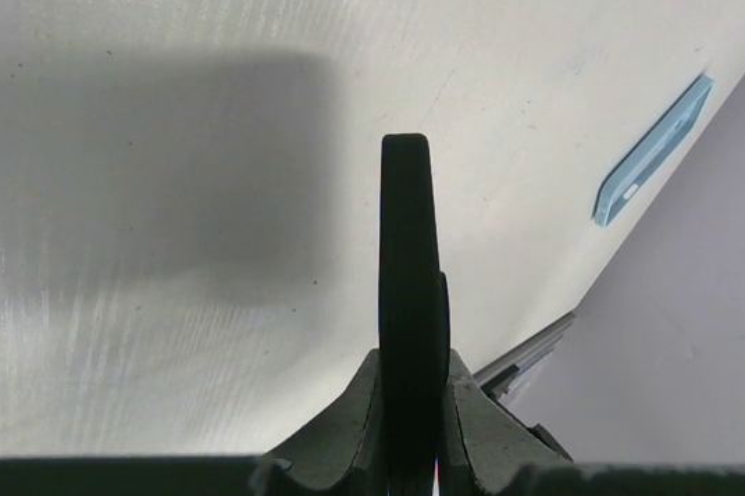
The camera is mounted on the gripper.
Estimate the left/right move needed to align the gripper with the light blue case at <660, 141>.
211 mm right
From the fingertips, how far forward (along the gripper axis) is the light blue case at <660, 141>?
325 mm
